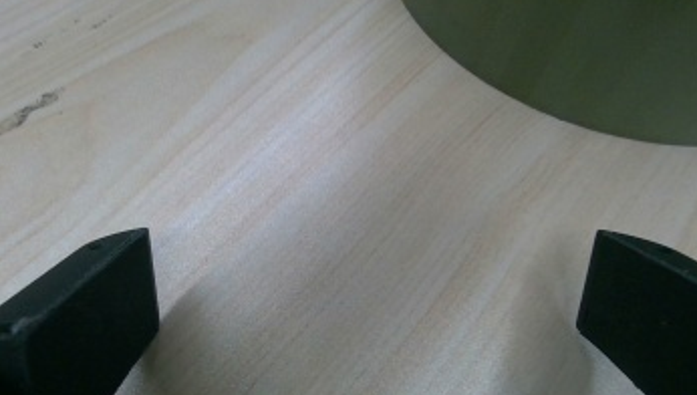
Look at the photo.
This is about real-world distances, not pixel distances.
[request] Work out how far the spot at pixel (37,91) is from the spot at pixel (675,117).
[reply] Around 18.1 cm.
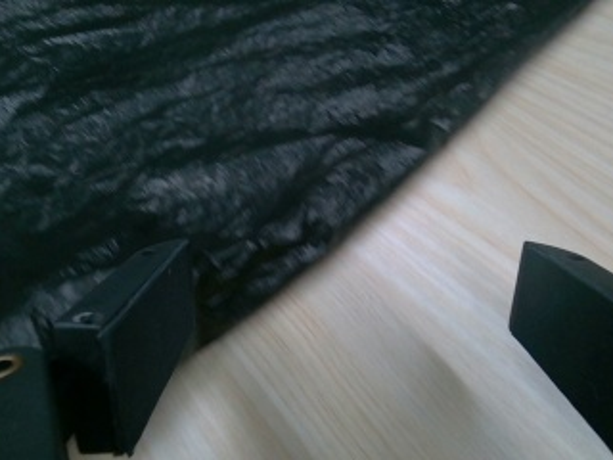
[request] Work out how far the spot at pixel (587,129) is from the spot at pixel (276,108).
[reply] Around 12.2 cm.
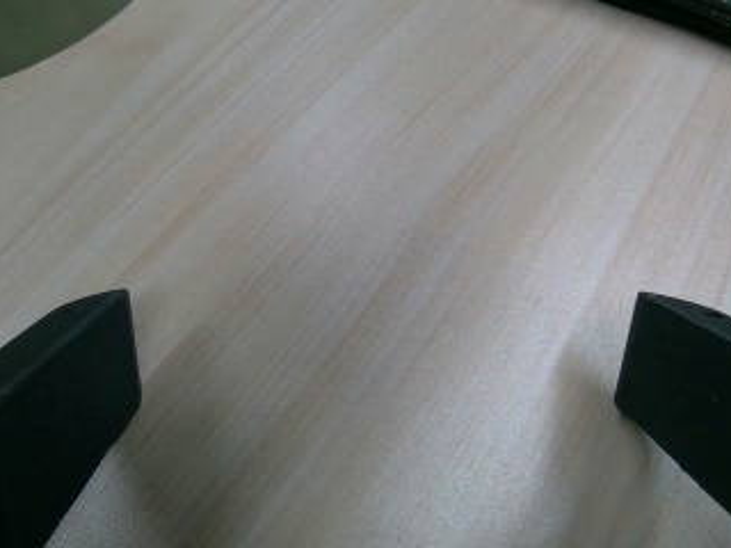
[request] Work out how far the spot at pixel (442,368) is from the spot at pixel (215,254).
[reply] Around 5.5 cm.
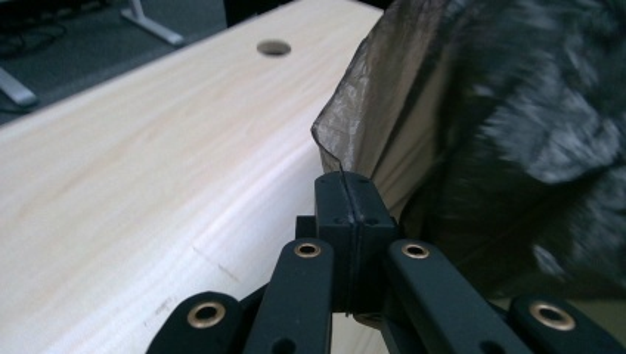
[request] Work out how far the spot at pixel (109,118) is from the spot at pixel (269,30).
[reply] Around 27.4 cm.
